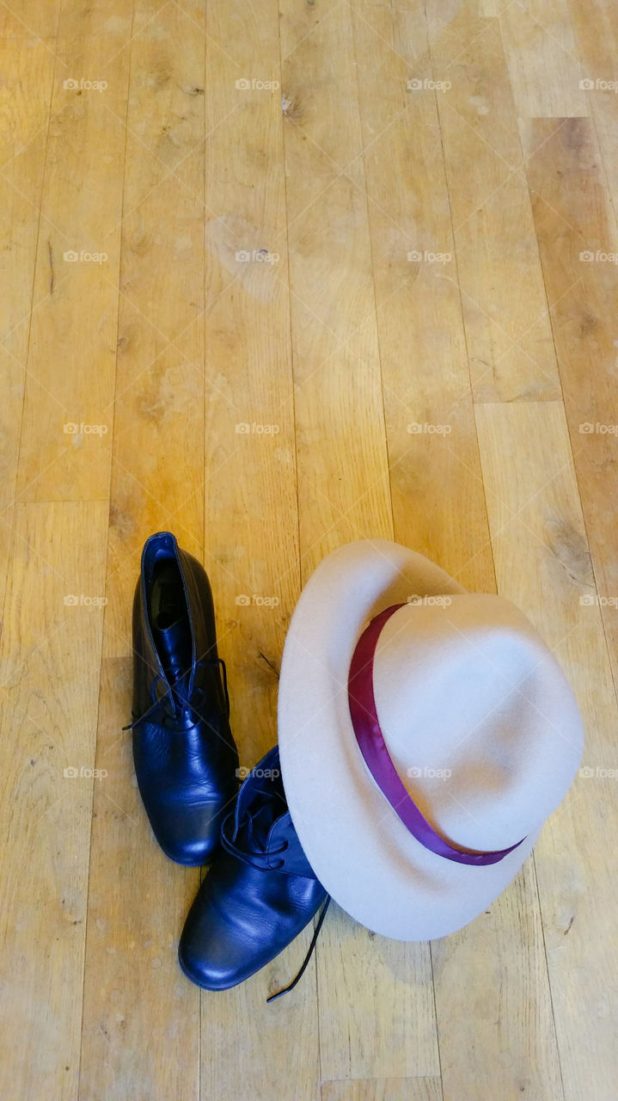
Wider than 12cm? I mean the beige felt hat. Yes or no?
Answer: yes
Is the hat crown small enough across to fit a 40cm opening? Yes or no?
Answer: yes
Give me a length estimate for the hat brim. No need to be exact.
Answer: 30cm
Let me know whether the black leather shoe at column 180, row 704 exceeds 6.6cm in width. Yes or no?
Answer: yes
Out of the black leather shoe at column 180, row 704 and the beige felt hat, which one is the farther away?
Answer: the black leather shoe
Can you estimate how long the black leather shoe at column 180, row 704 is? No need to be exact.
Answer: 31cm
